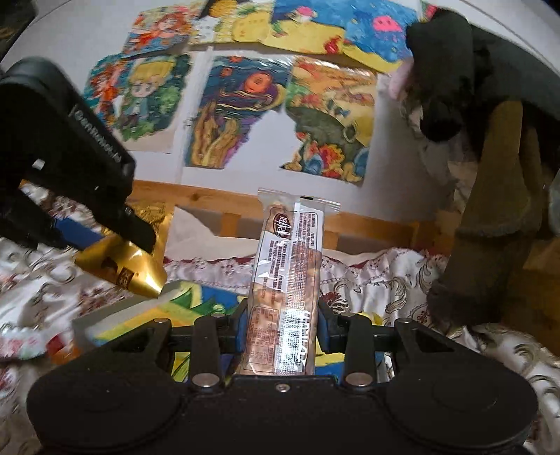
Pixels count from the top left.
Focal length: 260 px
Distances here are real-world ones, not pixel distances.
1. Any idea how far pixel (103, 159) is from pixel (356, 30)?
Around 0.879 m
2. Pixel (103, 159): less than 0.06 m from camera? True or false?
False
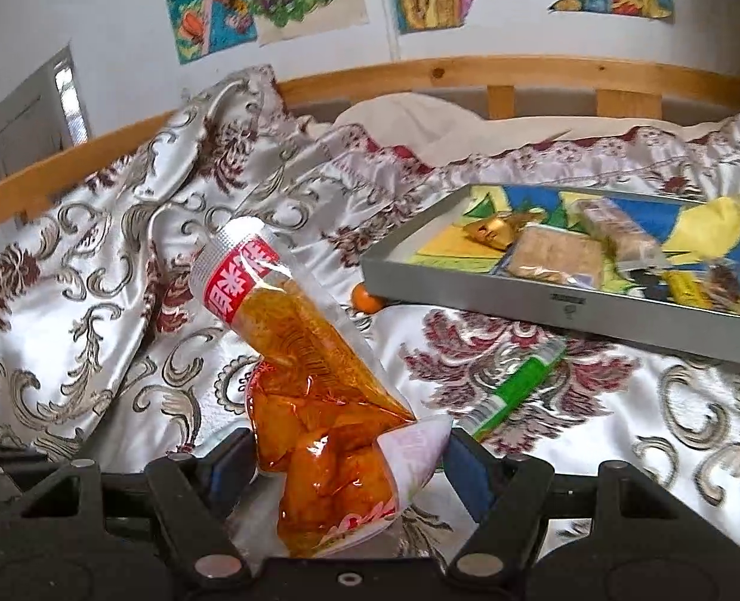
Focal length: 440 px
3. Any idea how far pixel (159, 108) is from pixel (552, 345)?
Around 1.134 m
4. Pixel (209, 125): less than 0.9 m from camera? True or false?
True
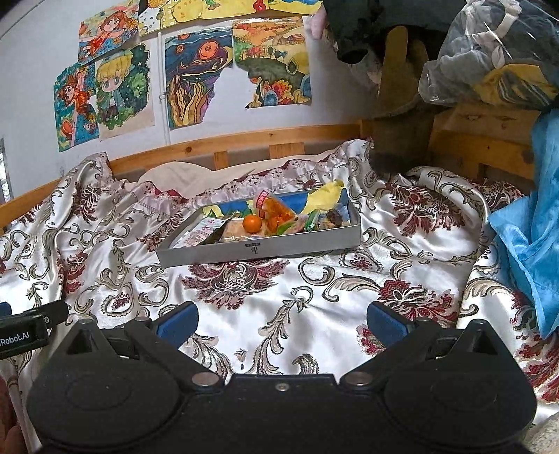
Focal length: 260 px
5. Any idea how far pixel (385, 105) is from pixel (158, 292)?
Around 0.547 m
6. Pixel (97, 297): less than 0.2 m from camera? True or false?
False
